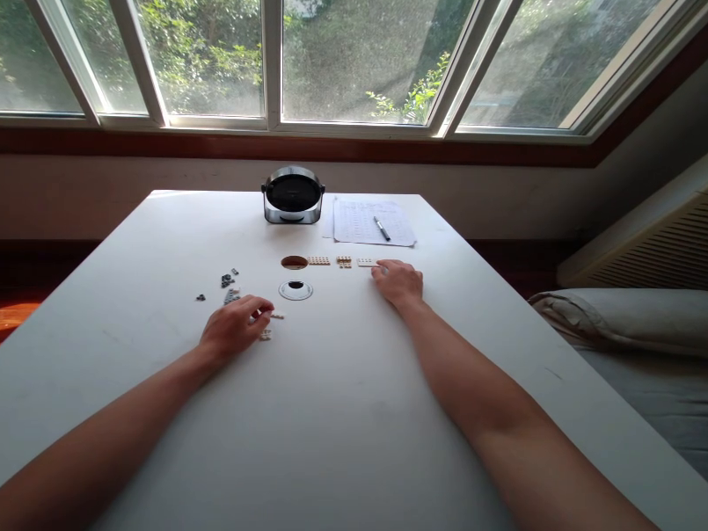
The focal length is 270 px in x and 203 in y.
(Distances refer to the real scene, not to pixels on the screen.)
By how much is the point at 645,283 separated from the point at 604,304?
112.7 centimetres

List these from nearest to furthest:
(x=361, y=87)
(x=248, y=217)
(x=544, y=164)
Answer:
(x=248, y=217)
(x=361, y=87)
(x=544, y=164)

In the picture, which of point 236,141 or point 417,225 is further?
point 236,141

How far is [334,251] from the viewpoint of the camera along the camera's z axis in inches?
25.97

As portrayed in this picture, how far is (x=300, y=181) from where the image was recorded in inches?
25.65

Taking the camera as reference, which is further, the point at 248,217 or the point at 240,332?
the point at 248,217

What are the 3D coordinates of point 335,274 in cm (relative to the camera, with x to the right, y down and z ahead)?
(-4.3, 2.6, 59.4)

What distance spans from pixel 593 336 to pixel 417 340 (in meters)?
0.927

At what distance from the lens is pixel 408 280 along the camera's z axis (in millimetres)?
537

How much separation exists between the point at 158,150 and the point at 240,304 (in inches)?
56.46

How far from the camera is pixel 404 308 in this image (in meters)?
0.501

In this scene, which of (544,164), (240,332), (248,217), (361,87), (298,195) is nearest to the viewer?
(240,332)

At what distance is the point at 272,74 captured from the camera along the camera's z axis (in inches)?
36.87

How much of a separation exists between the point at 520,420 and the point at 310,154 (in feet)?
5.114

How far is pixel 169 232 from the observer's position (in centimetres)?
63.0

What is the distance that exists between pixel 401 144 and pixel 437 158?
0.311 m

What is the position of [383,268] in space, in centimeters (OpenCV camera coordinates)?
(5.4, 0.8, 57.5)

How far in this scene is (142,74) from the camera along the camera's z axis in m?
0.819

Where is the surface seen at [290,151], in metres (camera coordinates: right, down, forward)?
(-0.341, -0.805, 1.397)

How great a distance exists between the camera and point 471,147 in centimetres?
147.2

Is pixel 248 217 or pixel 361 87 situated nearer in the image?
pixel 248 217

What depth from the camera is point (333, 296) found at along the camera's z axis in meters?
0.542

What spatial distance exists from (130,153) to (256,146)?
67.1 cm
